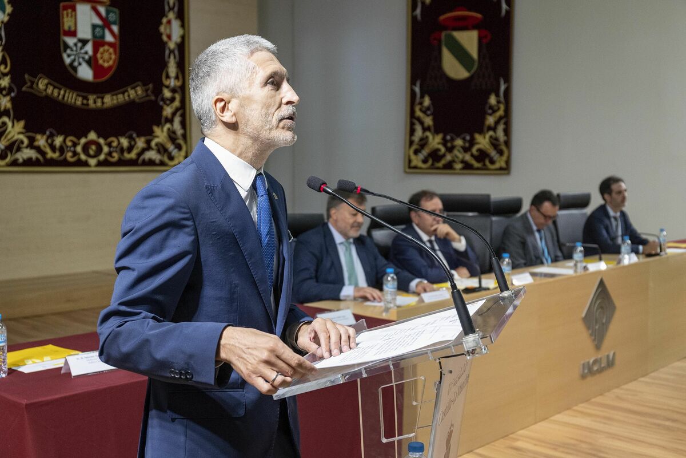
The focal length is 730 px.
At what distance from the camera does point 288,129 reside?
1.25 m

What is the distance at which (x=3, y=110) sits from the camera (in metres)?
6.10

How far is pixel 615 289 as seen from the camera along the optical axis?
4211mm

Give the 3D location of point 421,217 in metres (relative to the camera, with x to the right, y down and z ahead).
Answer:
(0.48, -0.07, 4.54)

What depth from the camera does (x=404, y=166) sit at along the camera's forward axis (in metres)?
8.18

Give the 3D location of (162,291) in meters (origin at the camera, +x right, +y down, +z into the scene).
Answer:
(-0.27, 0.09, 1.08)

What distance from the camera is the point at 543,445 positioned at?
3361 millimetres

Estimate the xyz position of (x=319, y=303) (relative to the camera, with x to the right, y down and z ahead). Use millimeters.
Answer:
(-108, 345, 3398)

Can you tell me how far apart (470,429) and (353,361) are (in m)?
2.40

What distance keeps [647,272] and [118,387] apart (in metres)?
3.57

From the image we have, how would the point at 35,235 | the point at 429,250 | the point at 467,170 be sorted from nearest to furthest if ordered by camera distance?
1. the point at 429,250
2. the point at 35,235
3. the point at 467,170

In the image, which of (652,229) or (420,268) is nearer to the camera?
(420,268)

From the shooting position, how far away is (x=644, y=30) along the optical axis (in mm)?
6727

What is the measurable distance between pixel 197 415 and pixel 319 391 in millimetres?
1277

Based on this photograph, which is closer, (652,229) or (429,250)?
(429,250)

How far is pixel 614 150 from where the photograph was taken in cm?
691

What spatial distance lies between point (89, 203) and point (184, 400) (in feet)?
19.6

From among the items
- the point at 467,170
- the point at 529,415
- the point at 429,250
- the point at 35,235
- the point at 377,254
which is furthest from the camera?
the point at 467,170

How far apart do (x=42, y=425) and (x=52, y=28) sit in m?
5.33

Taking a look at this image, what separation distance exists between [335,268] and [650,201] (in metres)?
4.06

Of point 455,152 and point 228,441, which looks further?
point 455,152

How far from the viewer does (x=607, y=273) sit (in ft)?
13.5

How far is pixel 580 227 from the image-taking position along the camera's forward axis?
20.7 feet
